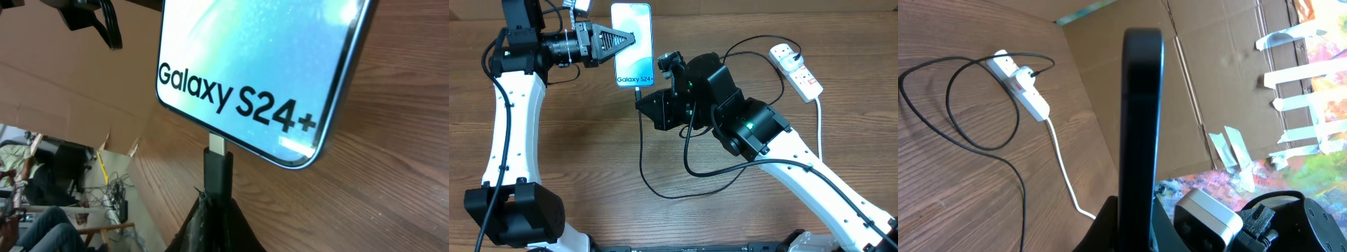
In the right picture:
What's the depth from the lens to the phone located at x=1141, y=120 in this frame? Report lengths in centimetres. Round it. 6
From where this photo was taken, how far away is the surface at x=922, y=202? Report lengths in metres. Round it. 0.33
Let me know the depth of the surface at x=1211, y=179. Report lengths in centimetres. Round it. 104
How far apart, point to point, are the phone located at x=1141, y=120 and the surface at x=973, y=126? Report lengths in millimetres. 491
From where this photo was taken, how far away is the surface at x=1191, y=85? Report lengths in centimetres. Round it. 94
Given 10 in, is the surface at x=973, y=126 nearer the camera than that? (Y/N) N
